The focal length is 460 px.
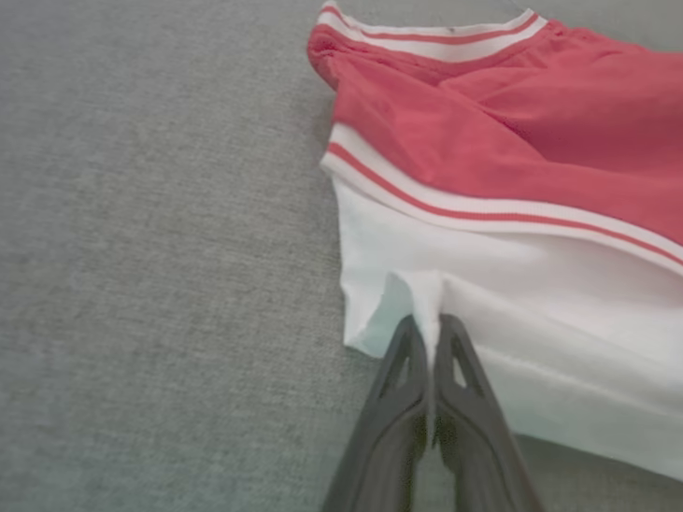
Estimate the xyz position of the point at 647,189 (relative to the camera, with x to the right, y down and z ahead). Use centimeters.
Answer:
(11.0, -2.5, 15.0)

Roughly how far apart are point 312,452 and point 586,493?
0.232 ft

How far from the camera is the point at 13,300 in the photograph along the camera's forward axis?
0.401ft

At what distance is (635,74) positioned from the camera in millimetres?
176

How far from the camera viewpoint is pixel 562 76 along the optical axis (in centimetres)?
17.6

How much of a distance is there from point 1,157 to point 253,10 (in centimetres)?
13.6

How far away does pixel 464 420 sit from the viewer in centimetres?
7.1

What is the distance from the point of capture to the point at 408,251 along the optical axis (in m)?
0.129

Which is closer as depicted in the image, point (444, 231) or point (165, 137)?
point (444, 231)

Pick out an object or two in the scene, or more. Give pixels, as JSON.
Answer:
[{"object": "white cloth", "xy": [576, 347]}]

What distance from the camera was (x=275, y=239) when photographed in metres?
0.141

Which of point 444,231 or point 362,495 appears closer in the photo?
point 362,495

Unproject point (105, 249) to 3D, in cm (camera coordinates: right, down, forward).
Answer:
(-6.2, -0.1, 13.3)

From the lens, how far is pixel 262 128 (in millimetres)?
173

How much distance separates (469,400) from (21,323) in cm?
10.6

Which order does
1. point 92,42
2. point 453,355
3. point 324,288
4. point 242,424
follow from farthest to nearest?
point 92,42
point 324,288
point 242,424
point 453,355

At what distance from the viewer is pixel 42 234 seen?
0.441 feet

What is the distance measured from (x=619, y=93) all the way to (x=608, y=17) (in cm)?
44.2
